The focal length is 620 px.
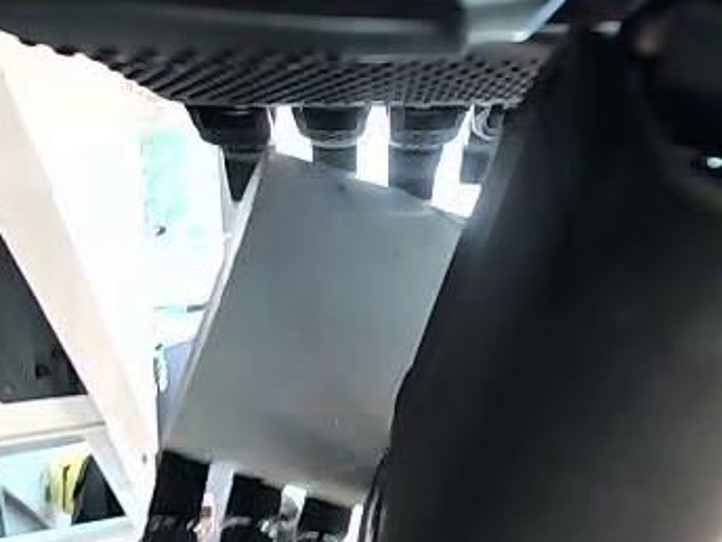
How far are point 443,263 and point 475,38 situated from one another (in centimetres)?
6.9

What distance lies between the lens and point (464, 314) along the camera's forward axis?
0.061 m

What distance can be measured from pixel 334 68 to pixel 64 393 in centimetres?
71.1

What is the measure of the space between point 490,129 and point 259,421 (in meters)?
0.071

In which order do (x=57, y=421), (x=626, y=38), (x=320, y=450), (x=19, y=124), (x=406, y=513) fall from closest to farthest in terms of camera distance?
(x=626, y=38) → (x=406, y=513) → (x=320, y=450) → (x=19, y=124) → (x=57, y=421)

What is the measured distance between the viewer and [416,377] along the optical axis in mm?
74

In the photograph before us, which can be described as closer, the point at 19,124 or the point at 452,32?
the point at 452,32

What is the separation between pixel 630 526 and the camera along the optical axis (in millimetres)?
57

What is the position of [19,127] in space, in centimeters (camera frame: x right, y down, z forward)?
(-18.3, -7.7, 33.5)

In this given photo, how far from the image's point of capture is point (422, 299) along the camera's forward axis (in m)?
0.120

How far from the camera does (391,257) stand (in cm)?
12.1

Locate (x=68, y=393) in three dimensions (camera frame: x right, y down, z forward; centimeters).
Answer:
(-32.2, 13.5, 68.4)

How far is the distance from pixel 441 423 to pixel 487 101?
0.143 ft

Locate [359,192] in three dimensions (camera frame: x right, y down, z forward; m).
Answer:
(0.000, -0.015, 0.122)

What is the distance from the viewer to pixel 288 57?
0.199 feet

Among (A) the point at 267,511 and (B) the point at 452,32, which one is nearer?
(B) the point at 452,32

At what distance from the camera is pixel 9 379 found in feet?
2.079

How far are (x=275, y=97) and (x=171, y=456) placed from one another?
0.431 ft

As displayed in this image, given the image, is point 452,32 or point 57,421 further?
point 57,421

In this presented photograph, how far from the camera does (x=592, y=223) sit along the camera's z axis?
49mm

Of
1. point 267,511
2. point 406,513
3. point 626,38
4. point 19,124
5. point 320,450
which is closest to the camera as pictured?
point 626,38

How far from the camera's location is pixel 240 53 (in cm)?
6.0

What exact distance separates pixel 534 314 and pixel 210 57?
0.039 m
